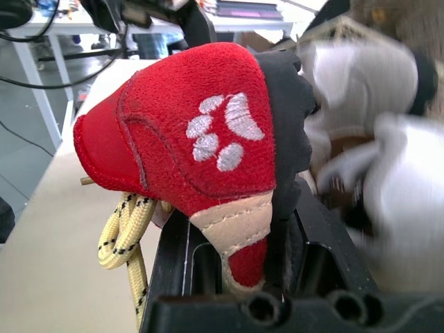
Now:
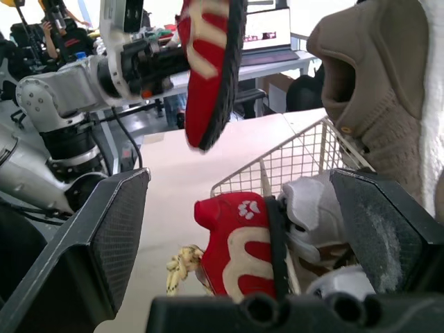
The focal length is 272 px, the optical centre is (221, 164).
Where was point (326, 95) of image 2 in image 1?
out of view
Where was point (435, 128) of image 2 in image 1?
out of view
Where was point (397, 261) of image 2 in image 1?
on the gripper
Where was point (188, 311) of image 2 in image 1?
on the gripper
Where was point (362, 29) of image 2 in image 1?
out of view
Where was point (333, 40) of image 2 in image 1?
out of view
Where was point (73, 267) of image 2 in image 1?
on the gripper
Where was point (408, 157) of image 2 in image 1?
out of view
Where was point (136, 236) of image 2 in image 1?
on the gripper
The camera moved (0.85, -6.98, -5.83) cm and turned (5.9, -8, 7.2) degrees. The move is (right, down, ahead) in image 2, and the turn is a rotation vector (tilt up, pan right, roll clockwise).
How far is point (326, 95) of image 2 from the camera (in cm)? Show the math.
In image 1: out of view, so can't triangulate
Depth: about 26.0 cm
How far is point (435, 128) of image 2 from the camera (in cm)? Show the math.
In image 1: out of view, so can't triangulate
Depth: about 20.0 cm
